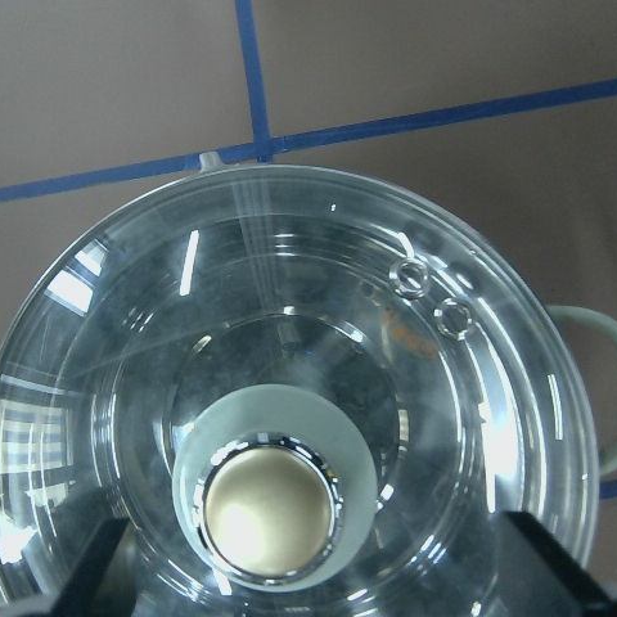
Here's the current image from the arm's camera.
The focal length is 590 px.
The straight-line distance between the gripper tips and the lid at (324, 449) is 0.03 m.
